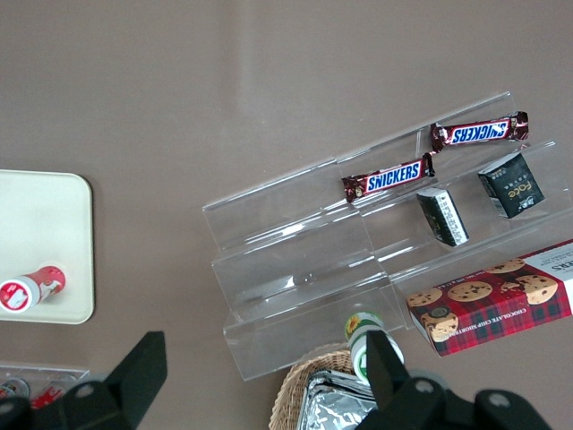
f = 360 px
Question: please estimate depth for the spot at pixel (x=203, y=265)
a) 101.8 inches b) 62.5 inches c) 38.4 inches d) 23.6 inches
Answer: d)

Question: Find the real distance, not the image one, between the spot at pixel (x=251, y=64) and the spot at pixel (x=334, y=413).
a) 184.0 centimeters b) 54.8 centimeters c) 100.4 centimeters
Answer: b)

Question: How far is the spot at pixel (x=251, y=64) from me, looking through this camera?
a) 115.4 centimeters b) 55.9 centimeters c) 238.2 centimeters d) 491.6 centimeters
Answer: b)

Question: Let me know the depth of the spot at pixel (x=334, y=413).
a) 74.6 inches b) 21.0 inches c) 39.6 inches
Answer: b)

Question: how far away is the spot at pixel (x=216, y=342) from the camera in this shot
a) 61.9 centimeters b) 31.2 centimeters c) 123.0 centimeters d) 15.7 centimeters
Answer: a)

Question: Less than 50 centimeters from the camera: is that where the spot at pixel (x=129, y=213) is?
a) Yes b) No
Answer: b)

